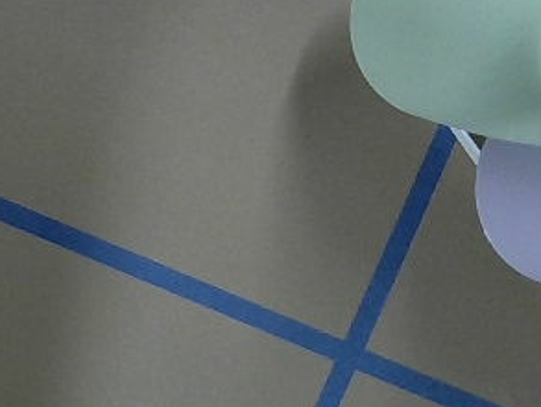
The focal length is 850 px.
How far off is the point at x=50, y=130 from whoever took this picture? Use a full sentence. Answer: The point at x=50, y=130 has a depth from the camera of 36.7cm.
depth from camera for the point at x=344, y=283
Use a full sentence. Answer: The image puts the point at x=344, y=283 at a depth of 39.0cm.
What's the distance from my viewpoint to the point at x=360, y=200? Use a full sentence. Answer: From where the picture was taken, the point at x=360, y=200 is about 38.6cm away.
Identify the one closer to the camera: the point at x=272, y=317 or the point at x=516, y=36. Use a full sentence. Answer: In this photo, of the point at x=272, y=317 and the point at x=516, y=36, the one closer to the camera is the point at x=516, y=36.
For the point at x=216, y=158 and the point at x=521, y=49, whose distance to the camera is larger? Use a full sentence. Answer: Between the point at x=216, y=158 and the point at x=521, y=49, the greater distance from the camera belongs to the point at x=216, y=158.
